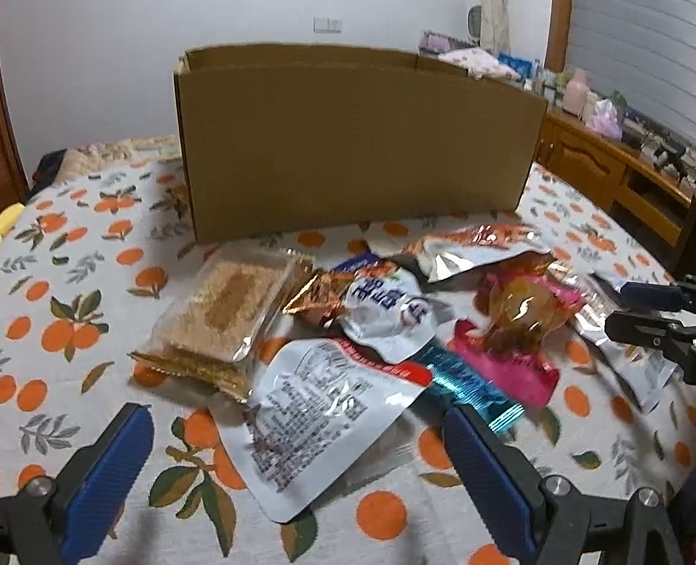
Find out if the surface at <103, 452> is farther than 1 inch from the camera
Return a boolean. true
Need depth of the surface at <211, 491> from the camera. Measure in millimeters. 123 millimeters
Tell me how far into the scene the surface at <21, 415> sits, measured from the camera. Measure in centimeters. 12.3 centimeters
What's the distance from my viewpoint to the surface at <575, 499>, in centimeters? 6.0 centimeters
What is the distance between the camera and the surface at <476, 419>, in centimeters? 10.0 centimeters
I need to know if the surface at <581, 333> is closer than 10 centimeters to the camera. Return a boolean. false
